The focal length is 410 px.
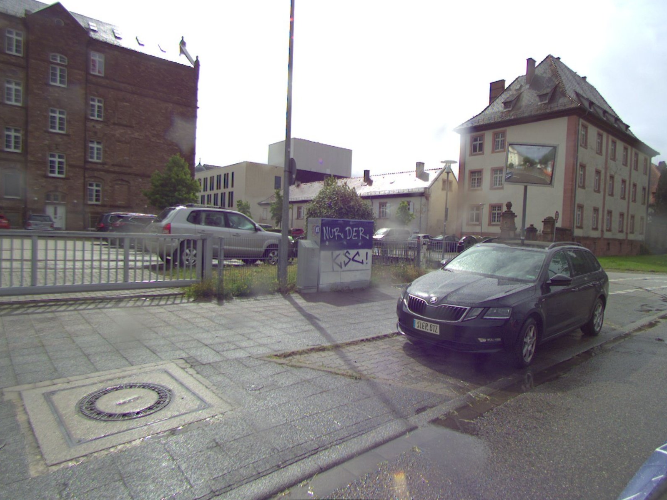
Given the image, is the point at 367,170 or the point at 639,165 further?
the point at 367,170

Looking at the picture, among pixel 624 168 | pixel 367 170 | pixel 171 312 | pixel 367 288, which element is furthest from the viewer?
pixel 367 170

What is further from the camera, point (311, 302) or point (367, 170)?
point (367, 170)

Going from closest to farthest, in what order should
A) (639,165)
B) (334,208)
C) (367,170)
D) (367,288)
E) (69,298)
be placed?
(69,298), (367,288), (334,208), (639,165), (367,170)

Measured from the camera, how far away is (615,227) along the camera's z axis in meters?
40.0

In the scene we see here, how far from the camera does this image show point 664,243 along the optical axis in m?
53.5

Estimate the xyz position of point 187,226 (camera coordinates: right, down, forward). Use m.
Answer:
(-3.90, -0.60, 11.09)

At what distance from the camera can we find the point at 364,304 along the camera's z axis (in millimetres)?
8030

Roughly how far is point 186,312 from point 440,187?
42063 millimetres

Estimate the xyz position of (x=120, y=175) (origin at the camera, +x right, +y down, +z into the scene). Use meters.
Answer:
(-20.55, -6.92, 40.01)

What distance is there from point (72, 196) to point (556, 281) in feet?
137

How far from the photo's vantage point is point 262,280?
8.83 metres

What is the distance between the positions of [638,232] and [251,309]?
51712mm

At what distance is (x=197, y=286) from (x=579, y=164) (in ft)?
116

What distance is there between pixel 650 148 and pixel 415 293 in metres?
53.7

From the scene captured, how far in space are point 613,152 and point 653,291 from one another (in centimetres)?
3322

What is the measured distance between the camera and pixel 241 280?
8.44 metres

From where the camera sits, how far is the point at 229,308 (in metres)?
7.12

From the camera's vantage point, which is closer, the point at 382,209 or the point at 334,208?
the point at 334,208

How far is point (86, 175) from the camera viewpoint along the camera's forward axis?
126 feet

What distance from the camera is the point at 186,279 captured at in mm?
8271

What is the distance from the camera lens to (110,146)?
39.4 metres

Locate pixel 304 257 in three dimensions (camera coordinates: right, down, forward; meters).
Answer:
(-0.63, 0.17, 9.02)
